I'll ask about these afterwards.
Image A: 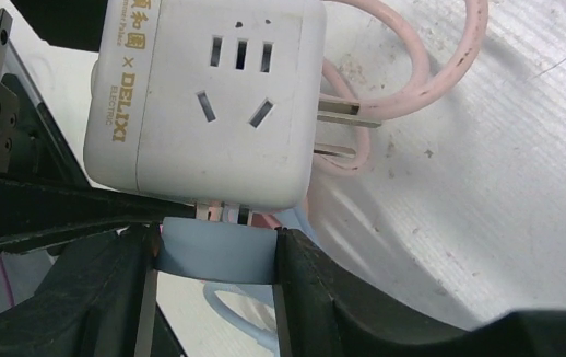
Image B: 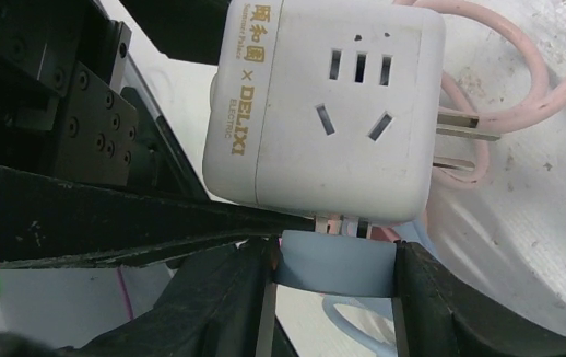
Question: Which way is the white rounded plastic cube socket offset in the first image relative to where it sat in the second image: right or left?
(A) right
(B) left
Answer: (B)

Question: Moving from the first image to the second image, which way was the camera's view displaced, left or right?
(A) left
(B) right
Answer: (A)

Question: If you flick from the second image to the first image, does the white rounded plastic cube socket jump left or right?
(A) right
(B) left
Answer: (B)

